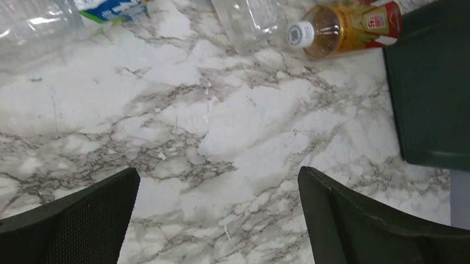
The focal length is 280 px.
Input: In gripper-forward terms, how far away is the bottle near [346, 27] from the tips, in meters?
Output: 0.238 m.
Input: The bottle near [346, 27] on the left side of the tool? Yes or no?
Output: No.
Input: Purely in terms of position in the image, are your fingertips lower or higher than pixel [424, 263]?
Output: Higher.
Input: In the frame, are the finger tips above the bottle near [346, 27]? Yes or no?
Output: No.
